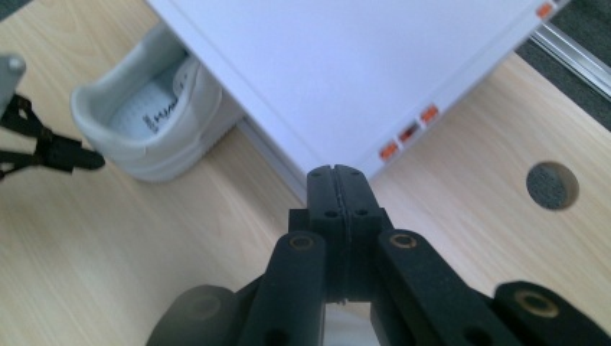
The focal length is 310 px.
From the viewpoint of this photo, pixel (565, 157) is 311 mm away.
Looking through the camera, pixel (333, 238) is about 81 mm away.
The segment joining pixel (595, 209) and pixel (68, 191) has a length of 526 mm.
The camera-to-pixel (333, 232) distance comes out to 81 mm.
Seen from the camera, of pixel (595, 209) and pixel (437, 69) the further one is pixel (595, 209).
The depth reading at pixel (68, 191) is 322 mm.
